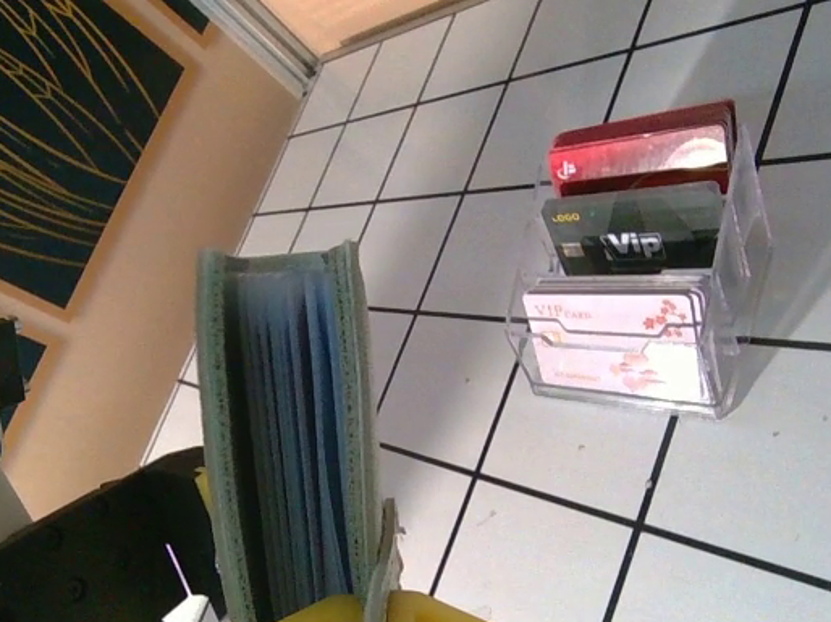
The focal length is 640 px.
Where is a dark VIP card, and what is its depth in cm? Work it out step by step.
Position in the image: (642, 230)
Opposite edges: (553, 242), (719, 223)
Size in the image = √((719 - 553)² + (242 - 223)²) = 167 px
True size ≈ 8.1 cm
Distance from the camera = focal length × true size / size in the image = 640 × 8.1 / 167 = 31.0 cm
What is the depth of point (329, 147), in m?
0.646
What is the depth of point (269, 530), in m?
0.100
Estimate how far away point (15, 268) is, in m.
0.644
